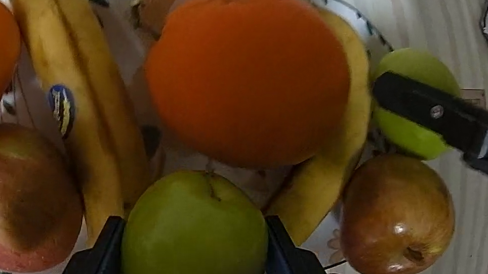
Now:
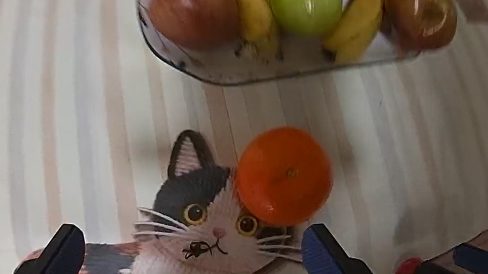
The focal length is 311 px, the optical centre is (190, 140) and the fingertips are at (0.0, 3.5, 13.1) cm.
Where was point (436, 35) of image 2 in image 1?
[402, 273]
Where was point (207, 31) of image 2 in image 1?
[20, 266]
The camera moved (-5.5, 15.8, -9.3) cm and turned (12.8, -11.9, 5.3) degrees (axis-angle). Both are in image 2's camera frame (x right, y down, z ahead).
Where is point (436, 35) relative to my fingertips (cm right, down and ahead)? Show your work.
Same point in image 1: (402, 273)
Lens distortion: too large to triangulate
Depth ≈ 17.1 cm
Right of the camera ≈ 18.7 cm
Down from the camera ≈ -8.0 cm
From the fingertips = (right, down, depth) - fingertips = (18.7, -8.0, 17.1) - (0.0, 3.5, 13.1) = (18.7, -11.5, 4.0) cm
Between the fingers? no
